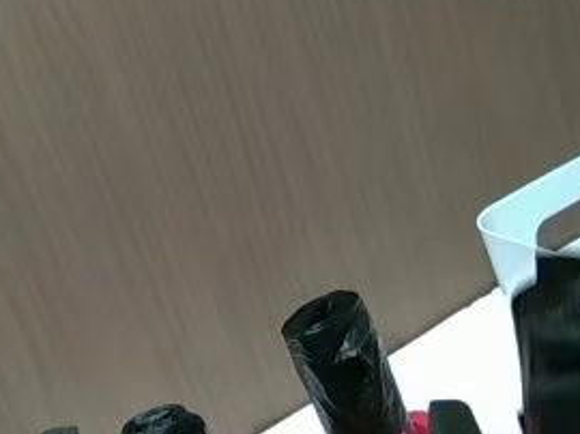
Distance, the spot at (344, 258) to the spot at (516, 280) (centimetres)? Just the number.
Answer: 13.6
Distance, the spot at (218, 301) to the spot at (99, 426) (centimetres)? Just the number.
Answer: 11.5
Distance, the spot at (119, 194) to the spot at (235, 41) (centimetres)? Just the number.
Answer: 12.9
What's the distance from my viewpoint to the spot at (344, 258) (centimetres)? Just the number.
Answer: 64.3
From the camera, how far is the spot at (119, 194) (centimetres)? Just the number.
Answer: 54.4
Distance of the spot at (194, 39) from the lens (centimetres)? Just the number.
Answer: 55.1
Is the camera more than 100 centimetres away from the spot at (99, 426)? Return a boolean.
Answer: false
